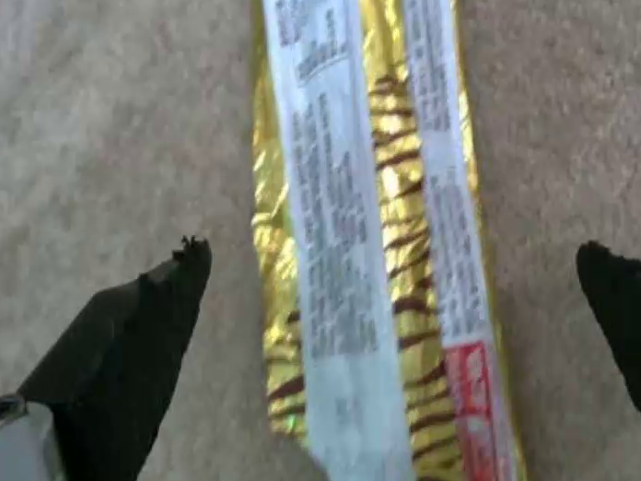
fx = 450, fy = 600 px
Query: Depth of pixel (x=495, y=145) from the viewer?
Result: Pixel (x=495, y=145) sits about 13.3 centimetres away.
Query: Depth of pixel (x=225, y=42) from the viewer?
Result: Pixel (x=225, y=42) sits about 16.6 centimetres away.
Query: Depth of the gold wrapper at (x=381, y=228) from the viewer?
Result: The gold wrapper at (x=381, y=228) sits about 12.4 centimetres away.
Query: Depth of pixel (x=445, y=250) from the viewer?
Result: Pixel (x=445, y=250) sits about 12.3 centimetres away.
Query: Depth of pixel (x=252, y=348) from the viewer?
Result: Pixel (x=252, y=348) sits about 14.4 centimetres away.
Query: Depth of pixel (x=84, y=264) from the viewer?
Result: Pixel (x=84, y=264) sits about 16.7 centimetres away.
